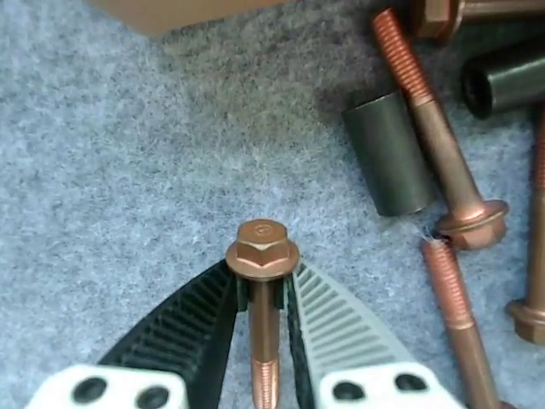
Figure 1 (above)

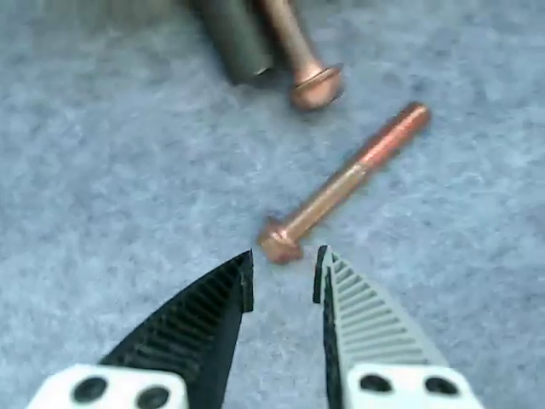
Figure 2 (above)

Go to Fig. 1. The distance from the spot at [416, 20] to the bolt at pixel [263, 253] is 7.6cm.
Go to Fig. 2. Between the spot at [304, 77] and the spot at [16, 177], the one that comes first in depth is the spot at [304, 77].
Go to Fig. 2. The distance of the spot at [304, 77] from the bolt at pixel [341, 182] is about 3.9cm.
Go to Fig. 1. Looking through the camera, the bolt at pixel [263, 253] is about 10.3cm away.
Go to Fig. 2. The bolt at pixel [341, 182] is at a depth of 13.7cm.
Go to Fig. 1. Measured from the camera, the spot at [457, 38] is 11.3cm away.
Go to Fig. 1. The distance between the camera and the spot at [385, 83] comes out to 11.7cm.
